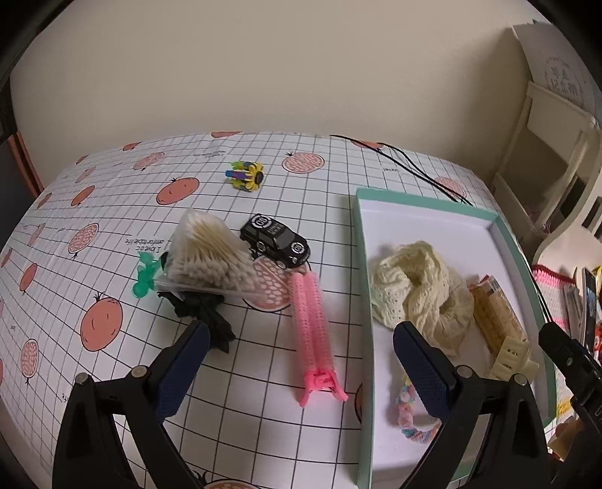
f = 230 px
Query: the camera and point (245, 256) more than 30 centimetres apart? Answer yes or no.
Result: no
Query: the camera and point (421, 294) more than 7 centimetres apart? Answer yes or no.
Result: yes
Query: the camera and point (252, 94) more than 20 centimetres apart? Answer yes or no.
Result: yes
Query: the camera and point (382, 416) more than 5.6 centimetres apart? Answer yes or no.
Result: yes
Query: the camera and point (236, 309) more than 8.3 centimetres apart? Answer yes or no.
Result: yes
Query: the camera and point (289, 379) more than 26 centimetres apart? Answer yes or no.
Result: no
